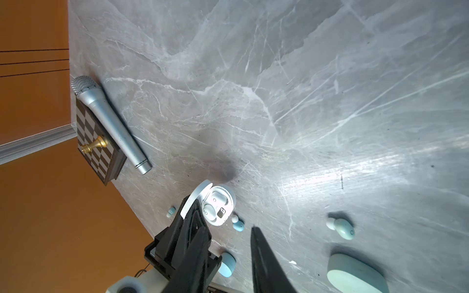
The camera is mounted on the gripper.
**Question:** If we cropped this photo down to only its right half, would the white earbud located at (339, 225) still be in it?
1: no 2: yes
**Answer:** 2: yes

**Question:** Pulling the white earbud located at (339, 225) toward the side edge of the photo it's farthest from: left or right?
1: right 2: left
**Answer:** 2: left

